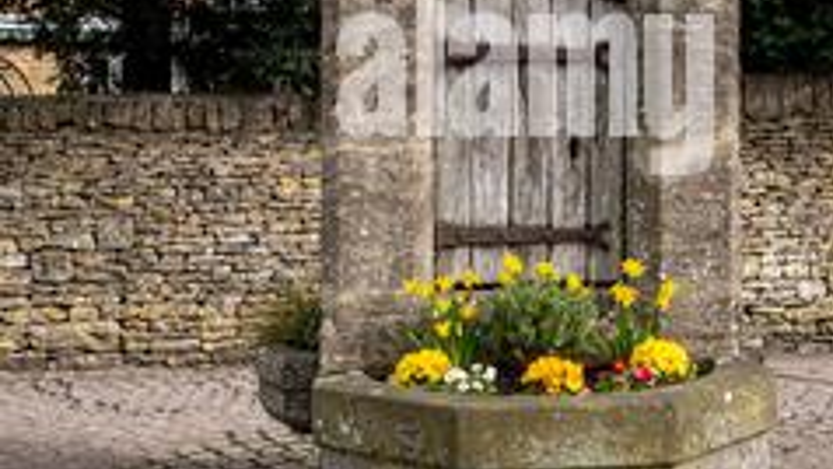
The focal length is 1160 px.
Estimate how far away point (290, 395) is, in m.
4.574
